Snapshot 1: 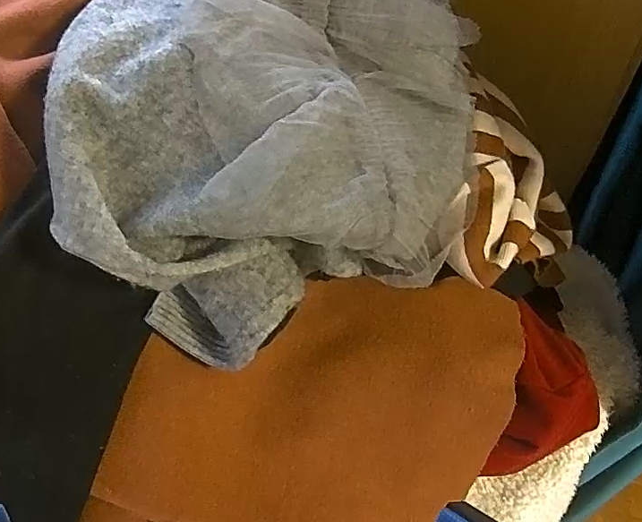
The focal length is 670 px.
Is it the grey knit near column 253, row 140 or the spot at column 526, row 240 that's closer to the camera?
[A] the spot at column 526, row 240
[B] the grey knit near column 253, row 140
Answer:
B
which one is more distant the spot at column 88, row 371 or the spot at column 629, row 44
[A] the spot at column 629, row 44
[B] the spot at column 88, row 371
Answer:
A
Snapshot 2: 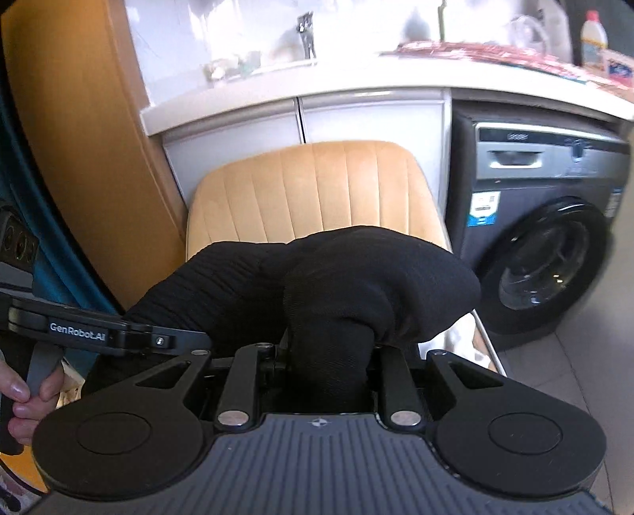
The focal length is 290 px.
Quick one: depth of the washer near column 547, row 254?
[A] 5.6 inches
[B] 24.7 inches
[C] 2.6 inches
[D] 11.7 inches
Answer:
B
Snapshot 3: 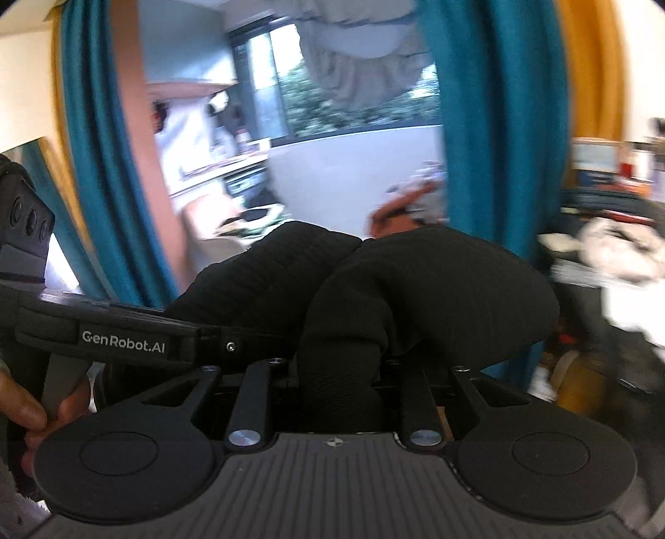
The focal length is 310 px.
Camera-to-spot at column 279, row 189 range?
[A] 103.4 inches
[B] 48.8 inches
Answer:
A
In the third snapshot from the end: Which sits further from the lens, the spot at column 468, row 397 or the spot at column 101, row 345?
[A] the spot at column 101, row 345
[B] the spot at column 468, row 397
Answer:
B
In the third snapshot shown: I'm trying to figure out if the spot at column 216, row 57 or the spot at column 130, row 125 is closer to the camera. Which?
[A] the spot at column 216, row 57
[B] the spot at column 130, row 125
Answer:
B
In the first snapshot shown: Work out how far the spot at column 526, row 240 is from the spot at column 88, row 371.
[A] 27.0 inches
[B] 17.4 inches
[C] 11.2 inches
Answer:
C
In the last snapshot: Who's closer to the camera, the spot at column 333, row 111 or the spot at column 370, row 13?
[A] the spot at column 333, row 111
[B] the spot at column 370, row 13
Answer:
B
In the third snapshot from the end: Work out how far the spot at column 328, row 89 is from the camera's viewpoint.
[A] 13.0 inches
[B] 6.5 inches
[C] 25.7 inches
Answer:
A
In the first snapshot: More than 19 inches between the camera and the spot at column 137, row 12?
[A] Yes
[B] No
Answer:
B
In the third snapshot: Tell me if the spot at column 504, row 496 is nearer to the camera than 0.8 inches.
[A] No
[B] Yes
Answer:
A
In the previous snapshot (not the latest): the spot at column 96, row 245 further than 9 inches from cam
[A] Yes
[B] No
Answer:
A
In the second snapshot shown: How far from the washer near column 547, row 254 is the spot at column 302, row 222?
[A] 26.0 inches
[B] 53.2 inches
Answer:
A
